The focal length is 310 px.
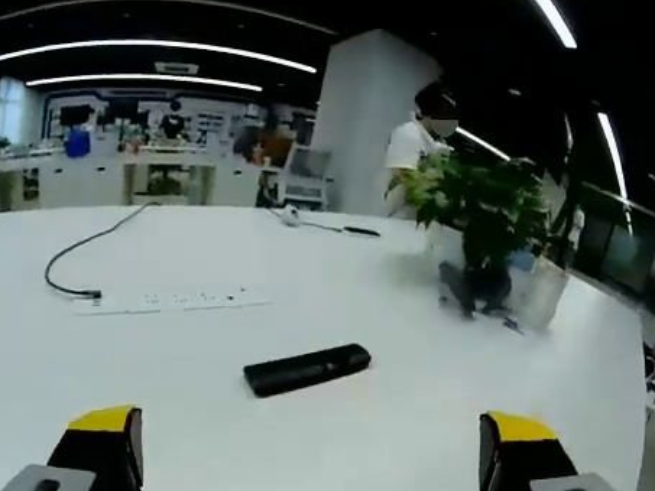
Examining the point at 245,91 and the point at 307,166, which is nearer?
the point at 307,166

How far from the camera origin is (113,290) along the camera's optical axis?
373 mm

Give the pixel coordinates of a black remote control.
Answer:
[305,368]

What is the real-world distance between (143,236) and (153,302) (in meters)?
0.28

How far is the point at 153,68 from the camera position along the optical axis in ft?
10.42

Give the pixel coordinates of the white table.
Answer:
(10,337)

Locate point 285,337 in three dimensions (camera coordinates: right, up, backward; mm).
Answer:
(-53, -118, -378)

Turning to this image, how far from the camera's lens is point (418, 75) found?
268.0 cm

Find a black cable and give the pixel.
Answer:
(51, 269)

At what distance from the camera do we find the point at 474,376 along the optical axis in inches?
14.20

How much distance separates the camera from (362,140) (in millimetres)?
2583

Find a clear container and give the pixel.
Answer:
(542, 295)

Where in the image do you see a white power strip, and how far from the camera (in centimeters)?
[178, 301], 39.7 centimeters

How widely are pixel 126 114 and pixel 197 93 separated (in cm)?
105.1

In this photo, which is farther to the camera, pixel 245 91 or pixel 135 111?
pixel 245 91

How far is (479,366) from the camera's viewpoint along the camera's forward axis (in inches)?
15.18

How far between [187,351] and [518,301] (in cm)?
62.5

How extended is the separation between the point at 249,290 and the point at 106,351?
24.9 centimetres

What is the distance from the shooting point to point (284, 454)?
8.42 inches

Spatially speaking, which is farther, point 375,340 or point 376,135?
point 376,135

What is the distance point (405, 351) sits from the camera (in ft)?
1.30

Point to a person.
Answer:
[415,152]

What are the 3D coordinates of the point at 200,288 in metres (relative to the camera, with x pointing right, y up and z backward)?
(-0.198, -0.065, -0.444)
